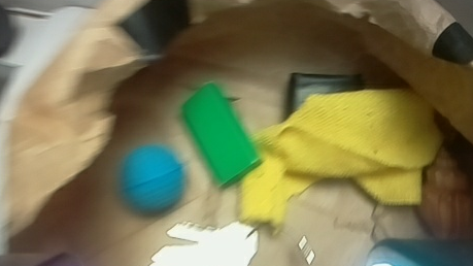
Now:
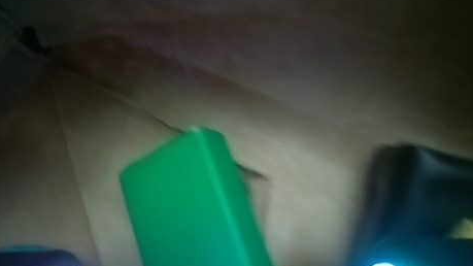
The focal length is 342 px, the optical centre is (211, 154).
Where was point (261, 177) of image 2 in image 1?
[237, 99]
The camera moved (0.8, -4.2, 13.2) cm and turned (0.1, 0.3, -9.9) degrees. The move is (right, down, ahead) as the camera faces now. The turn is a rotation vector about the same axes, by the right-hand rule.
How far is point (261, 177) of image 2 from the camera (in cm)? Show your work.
In image 1: (237, 99)
Lens distortion: small
Corrected for the turn = (237, 99) rotated by (-0.1, -0.3, 9.9) degrees = (244, 105)
Parallax in y = 105 − 177 = -72 px
Pixels from centre = 105 − 154 = -49 px
Depth = (focal length × move down − pixels from centre × move ahead) / parallax = (342 × (-4.2) − (-49) × 13.2) / (-72) = (-1436.4 − (-646.8)) / (-72) = -789.6 / (-72) = 11.0 cm
